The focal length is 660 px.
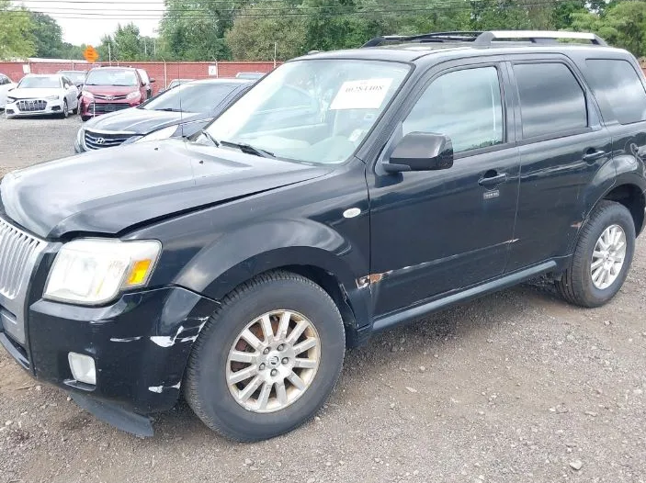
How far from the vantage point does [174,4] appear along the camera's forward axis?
5605cm

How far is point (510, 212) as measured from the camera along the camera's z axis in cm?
403

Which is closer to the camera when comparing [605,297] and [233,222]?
[233,222]

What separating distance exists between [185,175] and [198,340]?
84cm

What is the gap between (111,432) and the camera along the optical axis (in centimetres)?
327

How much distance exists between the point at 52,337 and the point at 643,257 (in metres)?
5.52

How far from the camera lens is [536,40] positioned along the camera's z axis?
4.69 m

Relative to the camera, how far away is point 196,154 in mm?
3712

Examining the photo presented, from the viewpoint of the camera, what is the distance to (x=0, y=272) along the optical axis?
308cm

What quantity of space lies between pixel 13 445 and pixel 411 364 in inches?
87.7

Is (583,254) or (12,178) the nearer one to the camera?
(12,178)

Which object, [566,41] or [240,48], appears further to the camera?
[240,48]

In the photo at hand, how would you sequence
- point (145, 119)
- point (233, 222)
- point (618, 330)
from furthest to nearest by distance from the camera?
point (145, 119) > point (618, 330) > point (233, 222)

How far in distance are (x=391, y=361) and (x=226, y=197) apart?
1697 millimetres

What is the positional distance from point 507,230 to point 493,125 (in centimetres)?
64

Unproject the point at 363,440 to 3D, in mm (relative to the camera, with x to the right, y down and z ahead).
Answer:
(198, 975, 3245)

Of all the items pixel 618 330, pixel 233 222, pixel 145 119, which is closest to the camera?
pixel 233 222

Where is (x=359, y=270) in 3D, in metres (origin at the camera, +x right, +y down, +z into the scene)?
(0.19, 0.15, 3.36)

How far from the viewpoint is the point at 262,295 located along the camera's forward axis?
299cm

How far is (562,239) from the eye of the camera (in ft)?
14.7

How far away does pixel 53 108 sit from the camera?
832 inches

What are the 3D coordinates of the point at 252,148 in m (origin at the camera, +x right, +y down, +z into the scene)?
(-0.40, -0.53, 3.75)

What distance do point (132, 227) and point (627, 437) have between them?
2.57 m
